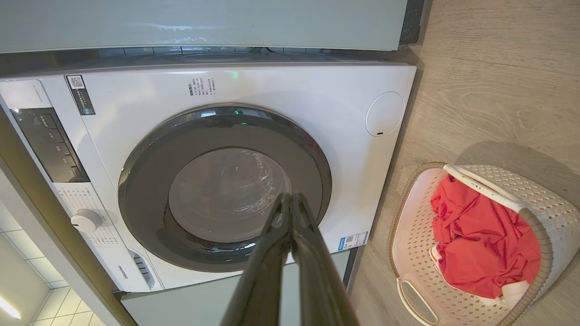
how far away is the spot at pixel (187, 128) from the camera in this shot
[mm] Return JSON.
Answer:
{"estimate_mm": 408}
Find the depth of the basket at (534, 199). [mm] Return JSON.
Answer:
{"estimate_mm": 281}
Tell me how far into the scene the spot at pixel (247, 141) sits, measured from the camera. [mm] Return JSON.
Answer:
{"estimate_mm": 461}
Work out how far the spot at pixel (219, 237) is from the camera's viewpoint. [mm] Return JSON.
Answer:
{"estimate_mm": 615}
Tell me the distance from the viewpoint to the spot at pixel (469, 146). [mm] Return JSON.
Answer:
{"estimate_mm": 444}
